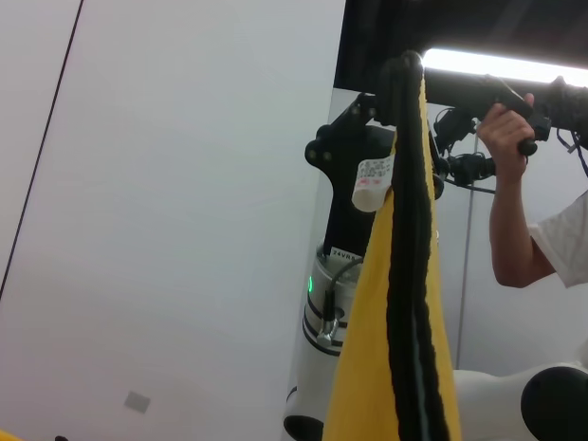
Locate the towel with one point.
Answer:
[409,277]

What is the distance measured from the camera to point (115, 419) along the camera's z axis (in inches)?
28.85

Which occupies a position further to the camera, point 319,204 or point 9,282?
point 319,204

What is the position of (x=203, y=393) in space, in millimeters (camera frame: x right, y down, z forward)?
(-120, 228, 764)

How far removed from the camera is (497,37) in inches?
135.36

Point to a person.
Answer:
[509,202]

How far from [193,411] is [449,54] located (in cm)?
268.9

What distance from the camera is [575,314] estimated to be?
4.805ft

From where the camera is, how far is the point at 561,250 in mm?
944

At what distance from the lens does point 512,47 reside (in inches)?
137.19

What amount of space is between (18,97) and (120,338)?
1.062ft

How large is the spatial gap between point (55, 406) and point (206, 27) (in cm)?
55.1

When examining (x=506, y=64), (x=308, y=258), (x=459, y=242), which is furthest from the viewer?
(x=506, y=64)

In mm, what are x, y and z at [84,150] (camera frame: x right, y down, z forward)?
(-281, -94, 779)

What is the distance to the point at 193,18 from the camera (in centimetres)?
84.1

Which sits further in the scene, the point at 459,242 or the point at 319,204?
the point at 459,242

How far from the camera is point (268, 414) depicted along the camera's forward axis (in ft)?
2.57

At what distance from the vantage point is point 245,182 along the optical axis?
0.82m

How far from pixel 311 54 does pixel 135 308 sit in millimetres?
447
